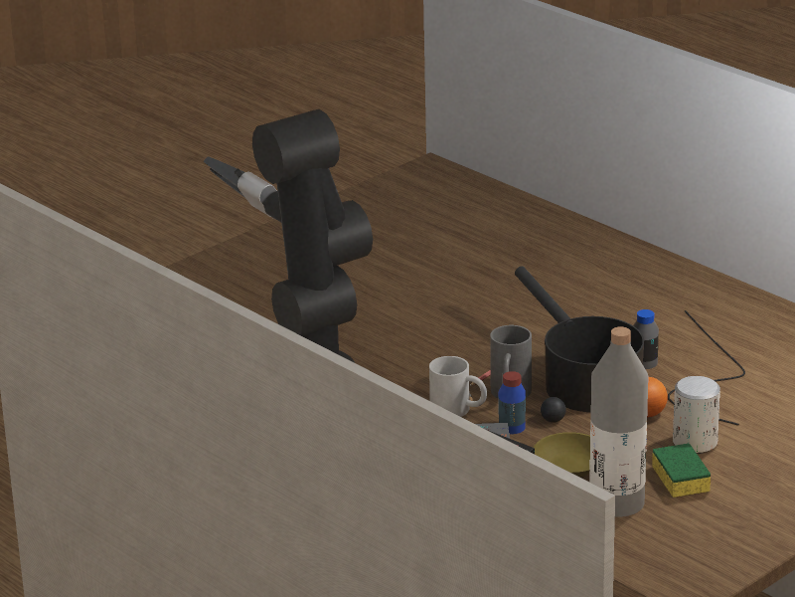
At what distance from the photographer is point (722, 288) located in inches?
177.38

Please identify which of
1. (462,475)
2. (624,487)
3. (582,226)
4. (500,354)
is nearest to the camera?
(462,475)

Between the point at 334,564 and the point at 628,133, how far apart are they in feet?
3.900

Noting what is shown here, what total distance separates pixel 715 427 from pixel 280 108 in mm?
3134

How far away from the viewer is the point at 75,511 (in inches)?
173.73

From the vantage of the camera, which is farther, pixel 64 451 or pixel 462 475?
pixel 64 451

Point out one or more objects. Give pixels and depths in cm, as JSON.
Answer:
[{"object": "sponge", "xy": [681, 470], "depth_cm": 389.3}, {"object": "pot", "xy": [574, 347], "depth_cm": 424.4}]

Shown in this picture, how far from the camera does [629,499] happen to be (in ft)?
12.563

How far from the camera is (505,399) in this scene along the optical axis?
4.040m

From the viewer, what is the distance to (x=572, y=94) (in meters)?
4.686

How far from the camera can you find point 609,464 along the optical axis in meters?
3.798

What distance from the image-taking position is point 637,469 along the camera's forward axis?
12.501ft

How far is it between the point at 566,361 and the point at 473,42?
0.981 meters

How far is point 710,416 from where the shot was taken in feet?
13.015

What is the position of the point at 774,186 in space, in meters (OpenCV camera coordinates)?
(0.682, -0.202, 4.385)

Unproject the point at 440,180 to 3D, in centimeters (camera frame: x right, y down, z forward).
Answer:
(8.8, -24.0, 494.0)

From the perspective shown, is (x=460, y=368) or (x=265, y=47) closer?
(x=460, y=368)

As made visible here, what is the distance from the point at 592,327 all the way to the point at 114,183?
254.4cm
